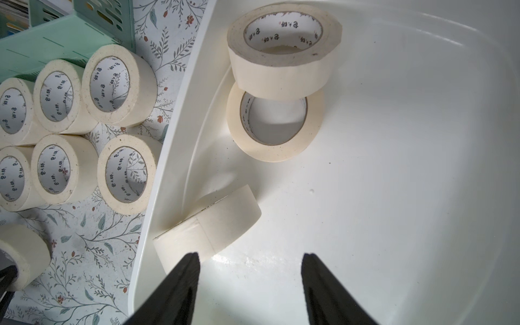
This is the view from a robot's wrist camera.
[request] What is the position of the art tape roll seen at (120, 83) in centimeters, measured from the camera along the axes x right, y down, z forward?
[reply] (-24.2, -13.0, 33.0)
